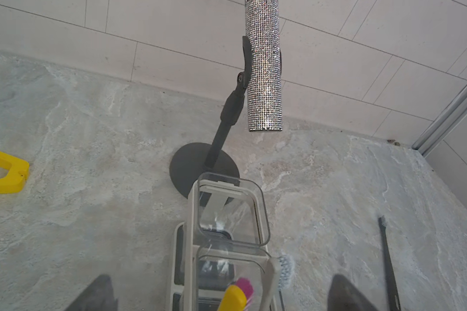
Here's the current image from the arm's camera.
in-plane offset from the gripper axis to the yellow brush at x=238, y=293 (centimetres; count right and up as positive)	[1, -7]
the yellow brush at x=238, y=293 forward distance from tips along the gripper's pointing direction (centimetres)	4
